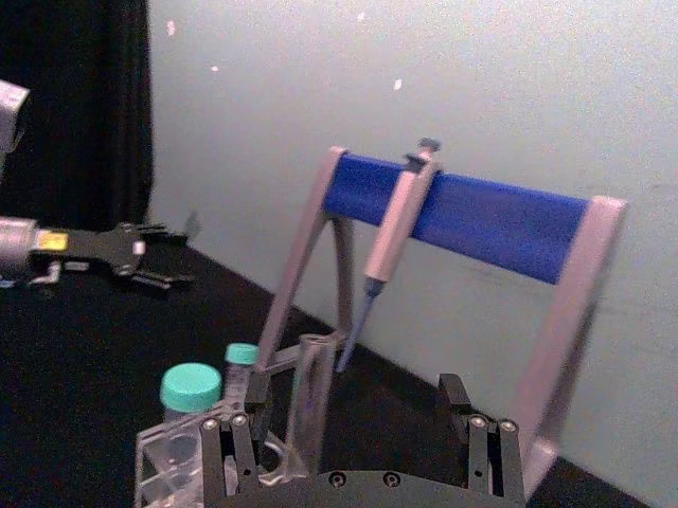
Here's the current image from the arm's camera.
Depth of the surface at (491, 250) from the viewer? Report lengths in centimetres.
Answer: 34.9 cm.
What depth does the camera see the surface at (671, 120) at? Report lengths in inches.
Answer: 14.0 in.
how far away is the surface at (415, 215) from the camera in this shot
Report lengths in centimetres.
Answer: 38.5 cm.
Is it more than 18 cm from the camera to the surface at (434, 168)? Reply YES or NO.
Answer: YES.
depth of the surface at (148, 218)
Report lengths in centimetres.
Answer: 105.7 cm.
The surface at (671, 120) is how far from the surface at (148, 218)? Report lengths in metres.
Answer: 1.038 m.
